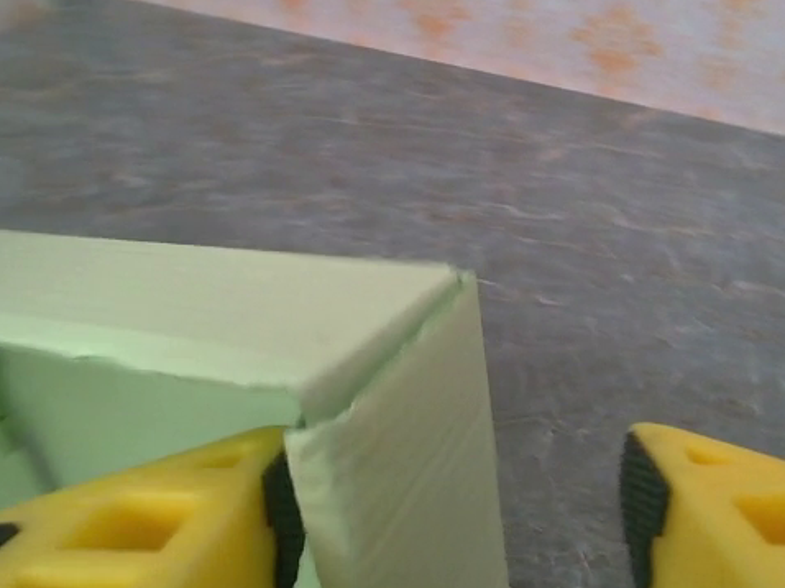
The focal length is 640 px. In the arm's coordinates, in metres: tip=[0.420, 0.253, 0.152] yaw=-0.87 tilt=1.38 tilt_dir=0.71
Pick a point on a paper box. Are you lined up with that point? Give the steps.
Paper box: at (122, 353)
Going straight down, the gripper lands at: (470, 564)
Offset right in the picture ≈ -0.042 m
Offset up in the picture ≈ 0.000 m
Picture right, in the arm's axes = (cos(yaw), sin(yaw)) = (cos(-0.87), sin(-0.87)) = (0.645, -0.764)
Picture up, in the arm's axes = (-sin(yaw), cos(yaw)) = (0.764, 0.645)
Move = offset right * picture right + offset up * picture up = -0.042 * (0.645, -0.764) + 0.000 * (0.764, 0.645) = (-0.027, 0.032) m
New position = tip + move = (0.420, 0.253) + (-0.027, 0.032) = (0.393, 0.285) m
Distance to move = sqrt((-0.027)^2 + 0.032^2) = 0.042 m
Lined up (within 0.02 m)? 0.042 >= 0.02, so no
